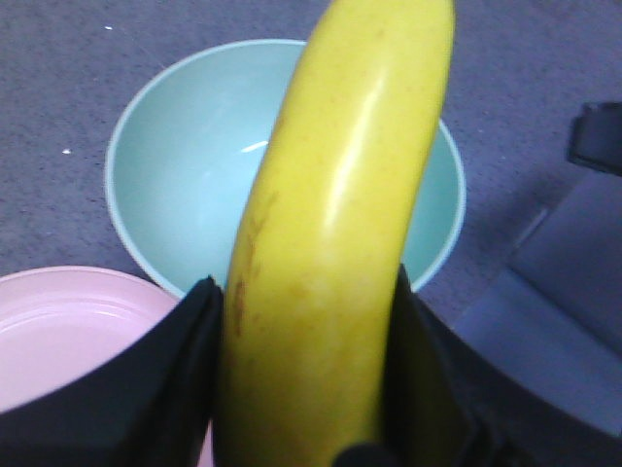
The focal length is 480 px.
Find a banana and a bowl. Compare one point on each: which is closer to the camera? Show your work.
Banana: at (321, 238), depth ≈ 9.7 cm
Bowl: at (189, 143), depth ≈ 32.3 cm
Depths: 9.7 < 32.3
Closer: banana
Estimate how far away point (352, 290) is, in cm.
9.8
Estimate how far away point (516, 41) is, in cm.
51.2
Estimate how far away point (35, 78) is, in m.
0.392
